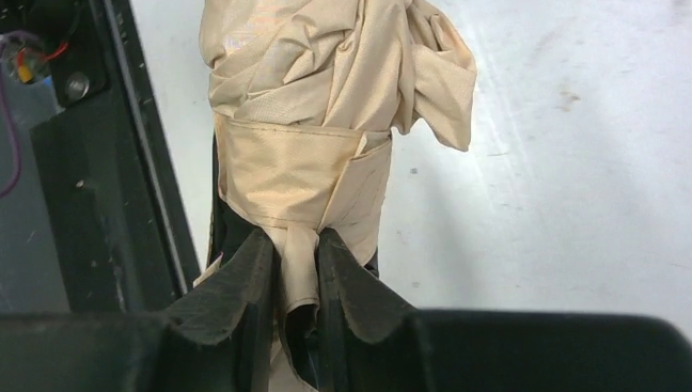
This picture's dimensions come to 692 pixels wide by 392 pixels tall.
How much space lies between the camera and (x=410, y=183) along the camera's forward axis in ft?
1.300

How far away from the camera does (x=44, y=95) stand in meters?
0.496

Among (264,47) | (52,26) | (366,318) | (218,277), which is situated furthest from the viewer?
(52,26)

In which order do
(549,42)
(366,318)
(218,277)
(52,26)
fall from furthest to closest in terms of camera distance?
(52,26)
(549,42)
(218,277)
(366,318)

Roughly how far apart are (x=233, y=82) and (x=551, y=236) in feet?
1.036

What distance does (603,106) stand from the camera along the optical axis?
36.3 centimetres

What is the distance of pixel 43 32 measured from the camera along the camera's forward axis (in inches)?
17.76

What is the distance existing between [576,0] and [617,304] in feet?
0.763

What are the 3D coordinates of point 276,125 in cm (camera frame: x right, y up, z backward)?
(-1.9, 1.9, -12.4)

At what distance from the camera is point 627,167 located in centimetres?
35.9

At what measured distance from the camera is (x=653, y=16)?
14.05 inches

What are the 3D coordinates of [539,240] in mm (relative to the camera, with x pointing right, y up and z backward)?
(148, -34, -372)

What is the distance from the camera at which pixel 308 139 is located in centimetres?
12.4

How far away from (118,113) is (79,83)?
0.060 meters

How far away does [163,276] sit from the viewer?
451mm

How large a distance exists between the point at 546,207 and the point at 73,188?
46.5cm

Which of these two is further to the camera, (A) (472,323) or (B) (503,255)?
(B) (503,255)

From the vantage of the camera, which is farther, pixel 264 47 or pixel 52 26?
pixel 52 26

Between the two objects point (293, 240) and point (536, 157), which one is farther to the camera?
point (536, 157)

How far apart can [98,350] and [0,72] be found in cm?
64.5

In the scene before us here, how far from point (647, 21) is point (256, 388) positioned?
0.399m

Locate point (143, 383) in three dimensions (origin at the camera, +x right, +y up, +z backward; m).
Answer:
(-0.015, -0.014, -0.032)

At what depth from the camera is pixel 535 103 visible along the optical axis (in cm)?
37.5
